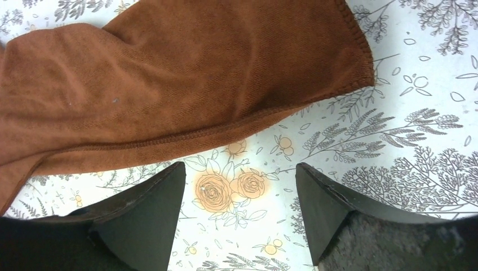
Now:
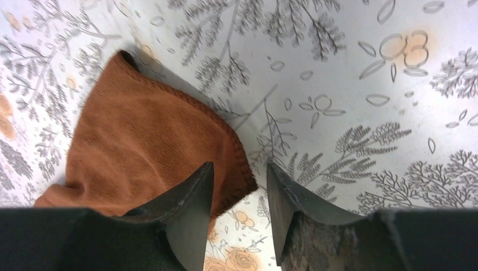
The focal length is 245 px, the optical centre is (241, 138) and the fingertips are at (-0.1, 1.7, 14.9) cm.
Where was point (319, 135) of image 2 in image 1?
[402, 103]
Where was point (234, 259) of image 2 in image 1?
[243, 181]
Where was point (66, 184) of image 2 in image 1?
[106, 29]
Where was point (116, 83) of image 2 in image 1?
out of view
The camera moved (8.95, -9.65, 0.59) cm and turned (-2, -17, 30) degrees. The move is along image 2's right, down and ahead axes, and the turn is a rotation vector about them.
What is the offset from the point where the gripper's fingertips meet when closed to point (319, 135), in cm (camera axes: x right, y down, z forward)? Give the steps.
Match in image 1: (402, 103)
Lens distortion: small
With the camera's turn undone = (402, 103) rotated by (2, 17, -30) degrees = (476, -37)
Shift in y = -37 − 135 = -172 px
Pixels from centre = -37 − 138 = -175 px
Depth = (focal length × move down − pixels from centre × move ahead) / shift = (245 × (-9.65) − (-175) × 0.59) / (-172) = (-2364.25 − (-103.25)) / (-172) = -2261 / (-172) = 13.1 cm
Right of the camera = (x − centre x) × depth / focal length = (319 − 241) × 13.1 / 245 = 4.2 cm
Down from the camera = (y − centre y) × depth / focal length = (135 − 138) × 13.1 / 245 = -0.2 cm
From the fingertips = (right, down, depth) − fingertips = (4.2, -0.2, 13.1) − (-0.1, 1.7, 14.9) = (4.3, -1.9, -1.8) cm
Would the fingertips close on that exact spot? no
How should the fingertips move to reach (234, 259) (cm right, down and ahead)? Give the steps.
Match in image 1: (243, 181)
Lens distortion: small
With the camera's turn undone = (243, 181) rotated by (2, 17, -30) degrees = (335, 148)
Shift in y = 148 − 259 = -111 px
Pixels from centre = 148 − 138 = 10 px
Depth = (focal length × move down − pixels from centre × move ahead) / shift = (245 × (-9.65) − 10 × 0.59) / (-111) = (-2364.25 − 5.9) / (-111) = -2370.15 / (-111) = 21.4 cm
Right of the camera = (x − centre x) × depth / focal length = (234 − 241) × 21.4 / 245 = -0.6 cm
Down from the camera = (y − centre y) × depth / focal length = (259 − 138) × 21.4 / 245 = 10.6 cm
From the fingertips = (right, down, depth) − fingertips = (-0.6, 10.6, 21.4) − (-0.1, 1.7, 14.9) = (-0.5, 8.9, 6.5) cm
Would the fingertips close on that exact spot? no
